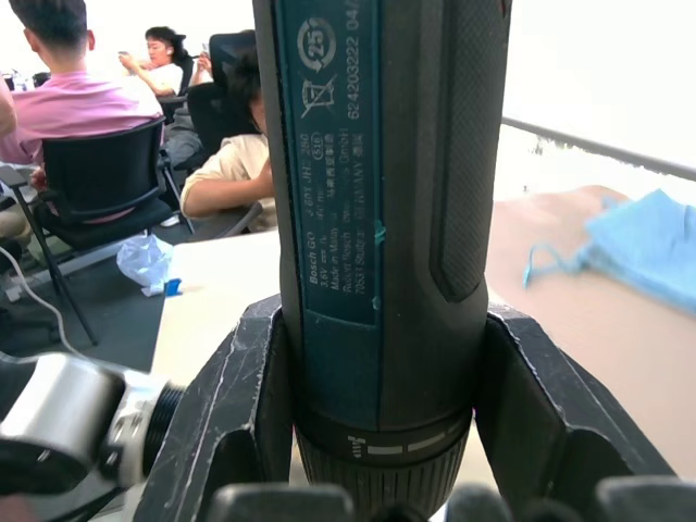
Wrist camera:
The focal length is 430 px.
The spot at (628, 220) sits 54.0 cm from the camera.
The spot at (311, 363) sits 7.2 cm from the camera.
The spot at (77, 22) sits 110.1 cm from the camera.
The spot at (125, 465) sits 23.6 cm from the camera.
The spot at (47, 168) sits 120.2 cm from the camera.
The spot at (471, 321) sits 7.0 cm from the camera.
